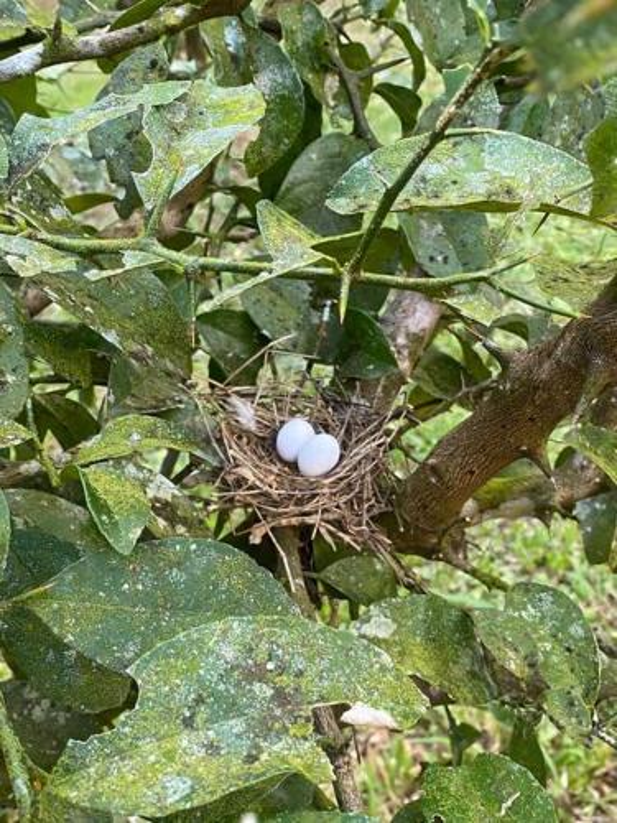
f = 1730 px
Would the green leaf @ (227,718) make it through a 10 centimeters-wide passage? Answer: yes
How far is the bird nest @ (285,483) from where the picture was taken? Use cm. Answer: 82.3 centimeters
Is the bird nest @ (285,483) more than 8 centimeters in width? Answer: yes
